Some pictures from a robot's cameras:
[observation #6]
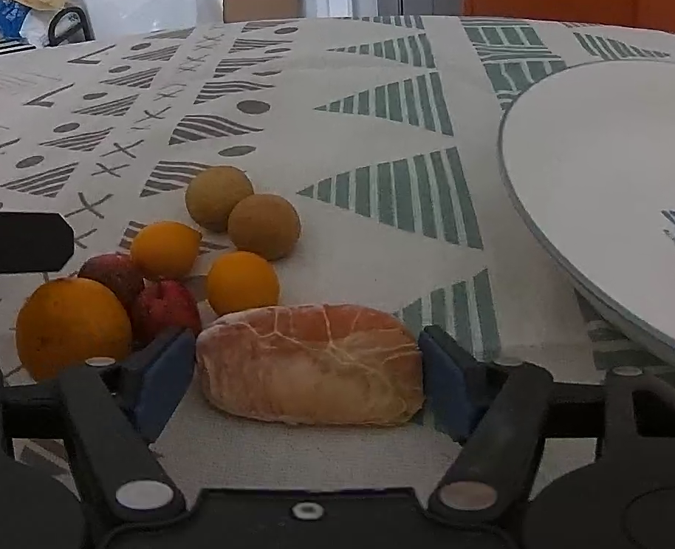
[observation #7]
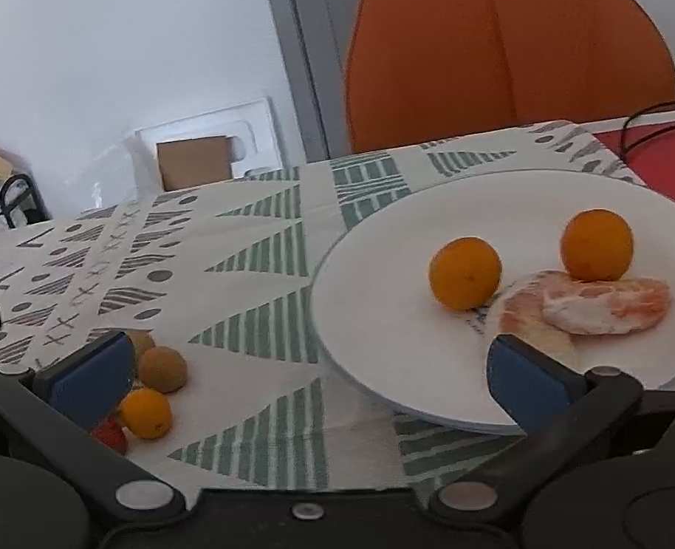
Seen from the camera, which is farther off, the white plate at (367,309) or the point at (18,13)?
the point at (18,13)
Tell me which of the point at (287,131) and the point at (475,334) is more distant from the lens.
the point at (287,131)
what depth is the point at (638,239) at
26.4cm
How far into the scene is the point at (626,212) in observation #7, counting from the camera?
27.8cm
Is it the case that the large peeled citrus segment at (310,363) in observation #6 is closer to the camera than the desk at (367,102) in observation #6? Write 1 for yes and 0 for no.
1
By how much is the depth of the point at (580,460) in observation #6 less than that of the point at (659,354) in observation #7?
7.6cm
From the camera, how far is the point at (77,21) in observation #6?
155.9cm
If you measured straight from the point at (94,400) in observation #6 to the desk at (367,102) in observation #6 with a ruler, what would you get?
24.9cm
